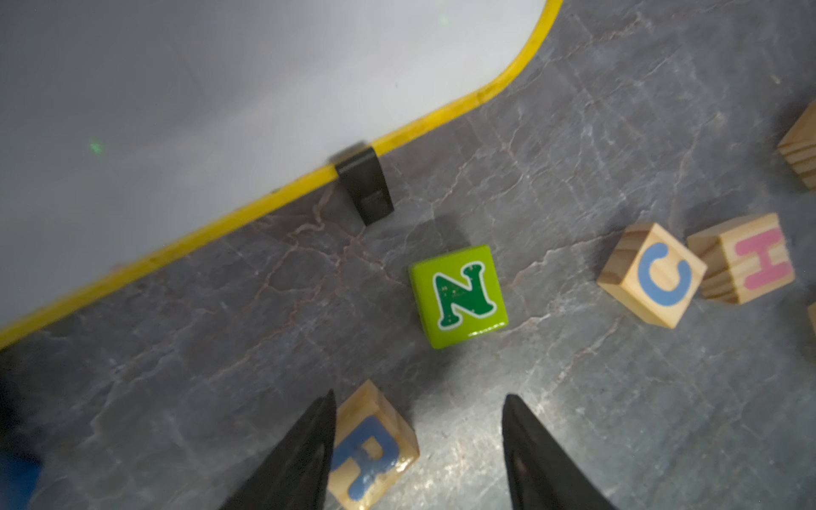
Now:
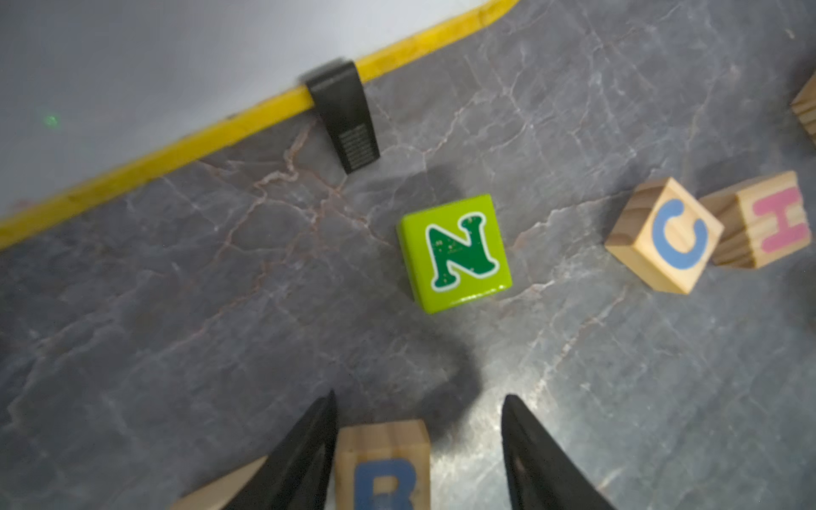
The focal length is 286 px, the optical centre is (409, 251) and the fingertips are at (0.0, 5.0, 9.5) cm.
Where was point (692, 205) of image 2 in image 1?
[676, 248]
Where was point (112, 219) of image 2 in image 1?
[174, 267]
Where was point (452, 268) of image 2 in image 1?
[456, 310]
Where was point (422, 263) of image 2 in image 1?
[429, 305]
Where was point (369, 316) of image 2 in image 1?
[384, 347]
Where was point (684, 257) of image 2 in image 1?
[669, 295]
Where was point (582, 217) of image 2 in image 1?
[575, 256]
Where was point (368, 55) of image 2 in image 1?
[384, 136]
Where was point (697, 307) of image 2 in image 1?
[687, 337]
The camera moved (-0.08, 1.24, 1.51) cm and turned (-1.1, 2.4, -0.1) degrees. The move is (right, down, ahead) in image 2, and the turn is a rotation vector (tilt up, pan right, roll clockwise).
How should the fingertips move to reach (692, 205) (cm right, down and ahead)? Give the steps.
Match in image 1: (676, 248)
Lens distortion: small
Without the rotation = (676, 248) rotated by (1.1, -2.4, 0.1) degrees = (655, 243)
Shift in y = 243 − 205 = 38 px
Pixels from centre = 243 − 251 = -8 px
Depth = (focal length × move down − pixels from centre × move ahead) ÷ shift = (286 × 1.24 − (-8) × 1.51) ÷ 38 = (354.64 − (-12.08)) ÷ 38 = 366.72 ÷ 38 = 9.7 cm
Right of the camera = (x − centre x) × depth ÷ focal length = (692 − 409) × 9.7 ÷ 286 = 9.6 cm
Down from the camera = (y − centre y) × depth ÷ focal length = (205 − 251) × 9.7 ÷ 286 = -1.6 cm
Offset = (right, down, depth) − fingertips = (9.6, -1.6, 9.7) − (0.0, 5.0, 9.5) = (9.6, -6.6, 0.2) cm
Between the fingers? no
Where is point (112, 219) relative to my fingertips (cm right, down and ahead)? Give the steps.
Match in image 1: (174, 267)
Lens distortion: small, but non-square pixels can throw off triangulation
Depth ≈ 8.7 cm
Right of the camera = (x − centre x) × depth ÷ focal length = (112 − 409) × 8.7 ÷ 286 = -9.0 cm
Down from the camera = (y − centre y) × depth ÷ focal length = (219 − 251) × 8.7 ÷ 286 = -1.0 cm
Offset = (right, down, depth) − fingertips = (-9.0, -1.0, 8.7) − (0.0, 5.0, 9.5) = (-9.0, -6.0, -0.8) cm
Between the fingers? no
